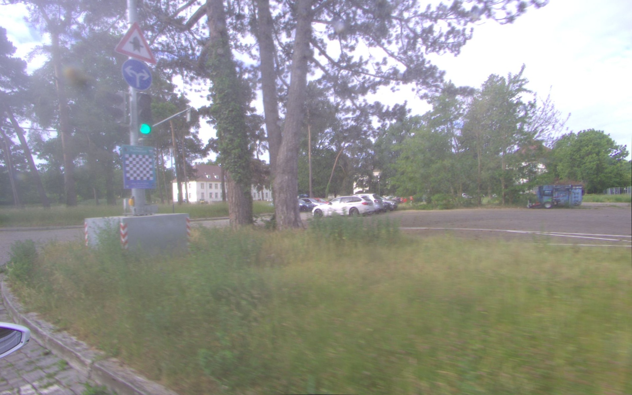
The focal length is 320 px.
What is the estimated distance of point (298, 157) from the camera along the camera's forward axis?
32.5 feet

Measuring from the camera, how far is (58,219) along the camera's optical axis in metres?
21.7

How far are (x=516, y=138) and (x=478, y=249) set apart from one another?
2080 cm

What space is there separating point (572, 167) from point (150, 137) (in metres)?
79.9

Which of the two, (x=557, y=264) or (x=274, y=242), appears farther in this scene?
(x=274, y=242)

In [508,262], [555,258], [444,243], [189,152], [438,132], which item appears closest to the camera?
[508,262]

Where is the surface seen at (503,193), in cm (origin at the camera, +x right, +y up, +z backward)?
(1615, 84, -2797)

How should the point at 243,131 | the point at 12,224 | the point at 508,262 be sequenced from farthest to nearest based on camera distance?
the point at 12,224, the point at 243,131, the point at 508,262

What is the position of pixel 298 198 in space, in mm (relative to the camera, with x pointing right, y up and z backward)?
(-557, 156, -9756)

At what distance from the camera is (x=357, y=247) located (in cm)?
677

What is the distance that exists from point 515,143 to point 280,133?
19.8 meters

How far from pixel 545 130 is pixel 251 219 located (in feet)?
86.4

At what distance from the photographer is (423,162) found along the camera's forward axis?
87.4 ft

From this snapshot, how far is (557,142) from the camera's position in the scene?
86.1 feet

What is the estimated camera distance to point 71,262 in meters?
5.34

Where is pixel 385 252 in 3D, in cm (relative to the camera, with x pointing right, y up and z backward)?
(136, -92, -634)

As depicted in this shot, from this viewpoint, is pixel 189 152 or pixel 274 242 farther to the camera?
pixel 189 152

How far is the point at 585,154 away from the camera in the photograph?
60381 millimetres

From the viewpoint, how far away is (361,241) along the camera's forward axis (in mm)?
6448

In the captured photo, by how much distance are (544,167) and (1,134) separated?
225ft

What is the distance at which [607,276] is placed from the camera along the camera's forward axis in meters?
4.03

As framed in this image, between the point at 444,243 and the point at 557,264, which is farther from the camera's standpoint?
the point at 444,243

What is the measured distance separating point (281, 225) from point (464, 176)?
20074 mm
